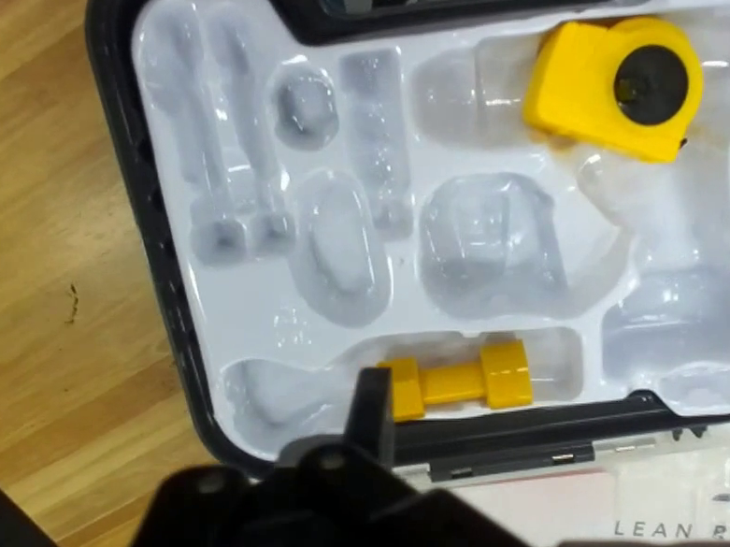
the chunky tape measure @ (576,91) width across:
68mm
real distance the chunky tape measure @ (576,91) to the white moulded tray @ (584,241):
67mm
